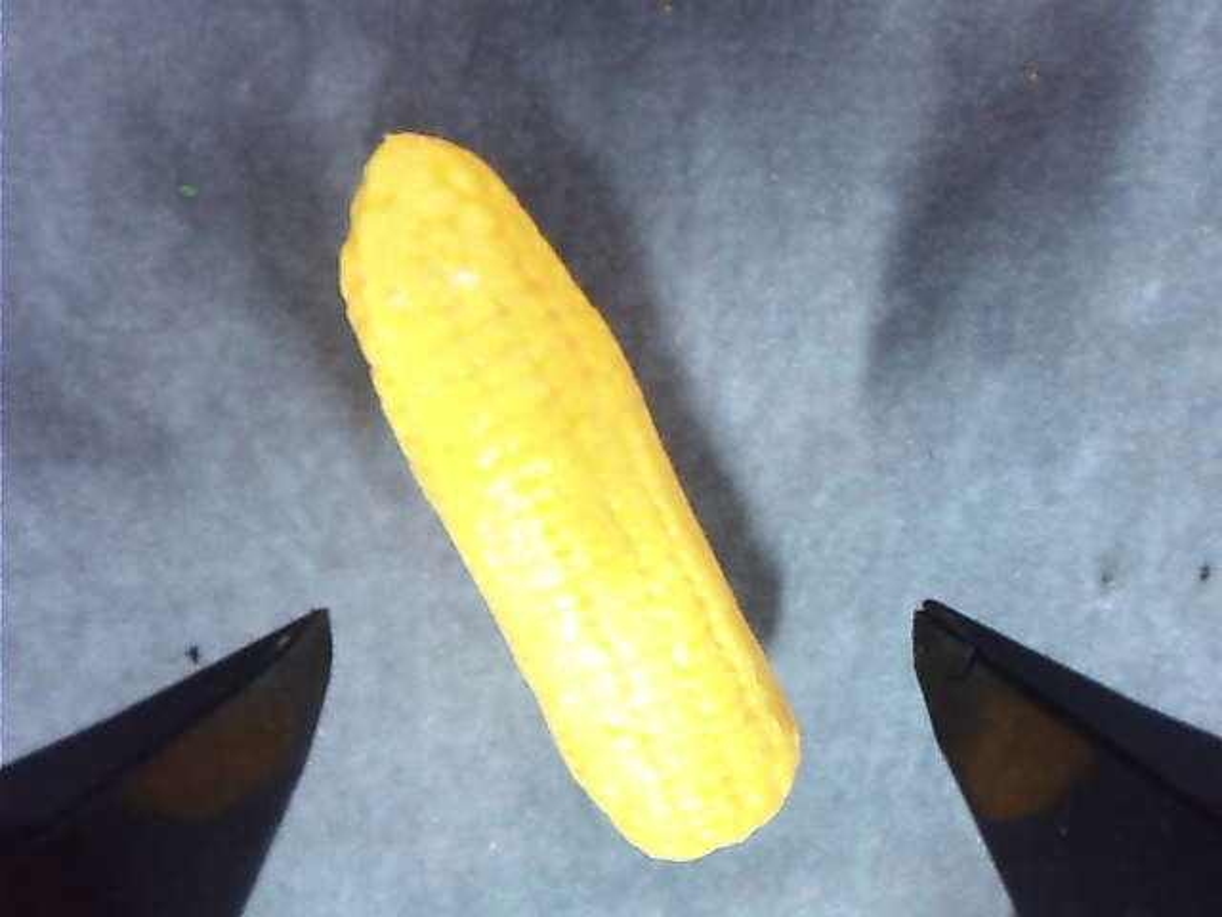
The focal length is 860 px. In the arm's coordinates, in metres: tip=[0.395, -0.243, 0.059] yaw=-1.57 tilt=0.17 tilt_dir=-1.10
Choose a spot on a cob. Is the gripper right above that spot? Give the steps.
Cob: pixel (562, 574)
Where the gripper would land: (621, 623)
Offset right in the image ≈ -0.009 m
Offset up in the image ≈ 0.008 m
Image right, in the arm's axes = (cos(yaw), sin(yaw)) = (cos(-1.57), sin(-1.57)) = (0.001, -1.000)
Image up, in the arm's axes = (-sin(yaw), cos(yaw)) = (1.000, 0.001)
Move = offset right · image right + offset up · image up = -0.009 · (0.001, -1.000) + 0.008 · (1.000, 0.001) = (0.008, 0.009) m
Target = tip + move = (0.395, -0.243) + (0.008, 0.009) = (0.403, -0.234) m
Length of the move = √(0.008² + 0.009²) = 0.012 m
Lined up (within 0.02 m)? 0.012 < 0.02, so yes
